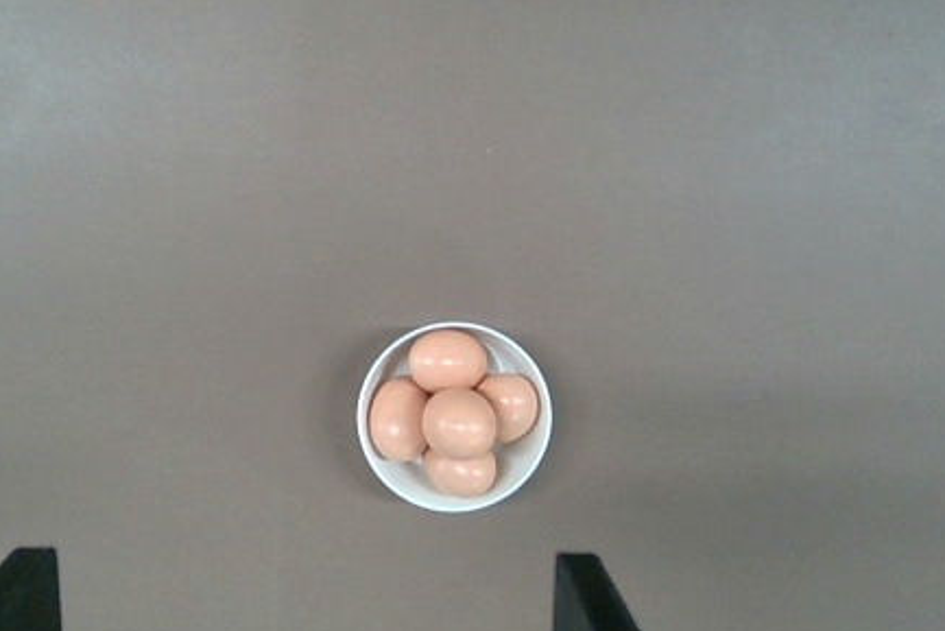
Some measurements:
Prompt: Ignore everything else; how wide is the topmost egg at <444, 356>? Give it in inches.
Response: about 1.9 inches

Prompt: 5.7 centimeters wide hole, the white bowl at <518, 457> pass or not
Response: no

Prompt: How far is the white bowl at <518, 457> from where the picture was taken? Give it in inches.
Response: about 20.8 inches

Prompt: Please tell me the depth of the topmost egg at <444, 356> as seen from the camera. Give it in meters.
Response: about 0.513 meters

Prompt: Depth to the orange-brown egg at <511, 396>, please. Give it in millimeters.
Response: about 516 millimeters

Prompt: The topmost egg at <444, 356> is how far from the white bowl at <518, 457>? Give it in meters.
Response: about 0.082 meters

